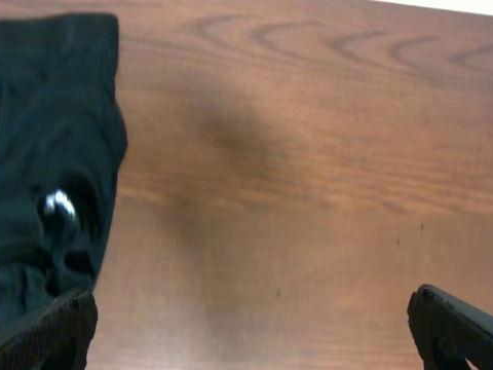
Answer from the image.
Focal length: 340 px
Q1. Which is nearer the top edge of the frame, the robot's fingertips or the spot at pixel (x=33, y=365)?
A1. The robot's fingertips

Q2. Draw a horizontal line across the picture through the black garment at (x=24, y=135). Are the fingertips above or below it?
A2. Below

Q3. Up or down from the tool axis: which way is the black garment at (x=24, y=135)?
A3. Down

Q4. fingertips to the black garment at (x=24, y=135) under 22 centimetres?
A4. No

